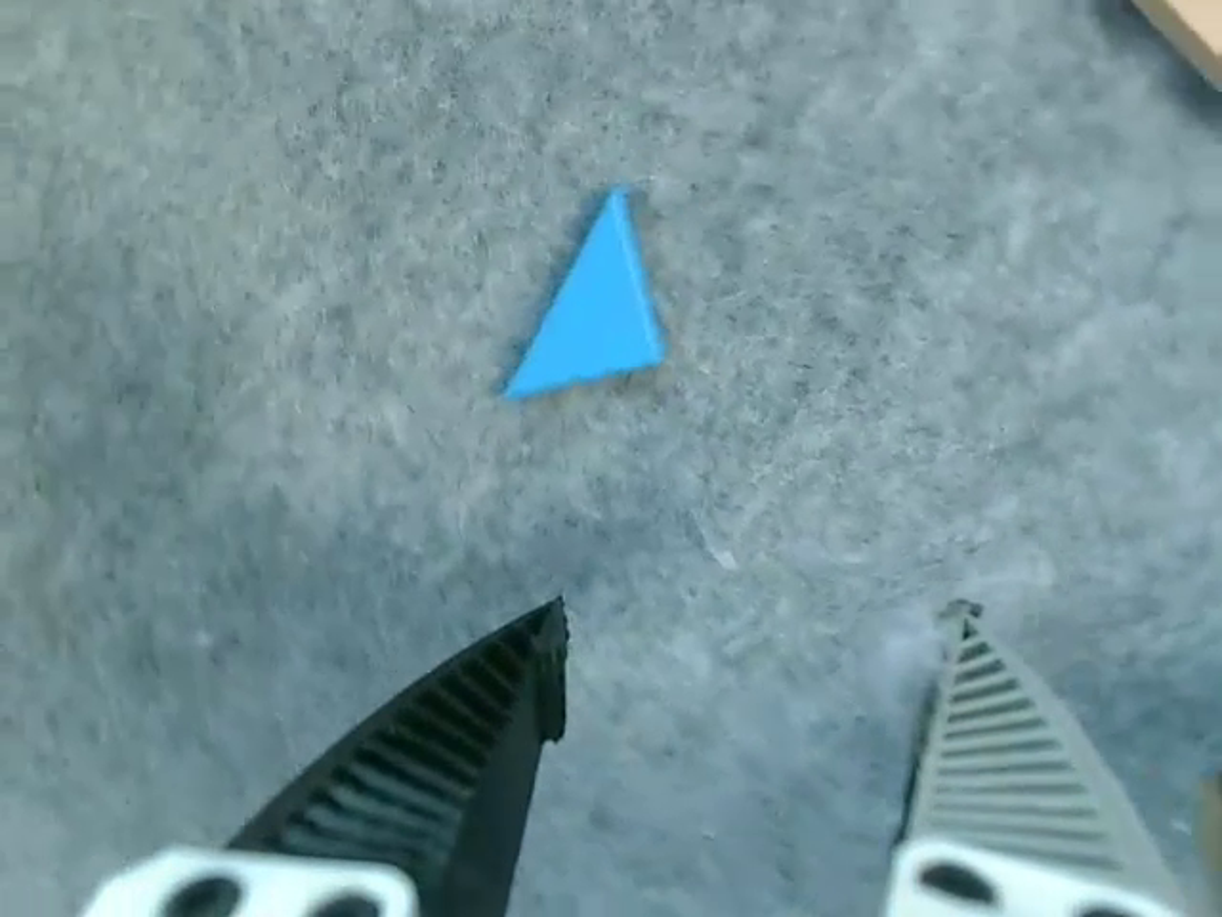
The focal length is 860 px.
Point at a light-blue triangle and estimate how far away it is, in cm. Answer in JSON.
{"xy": [600, 329], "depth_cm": 17.0}
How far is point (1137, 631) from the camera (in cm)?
17.7
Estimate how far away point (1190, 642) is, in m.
0.17
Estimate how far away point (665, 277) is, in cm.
17.3
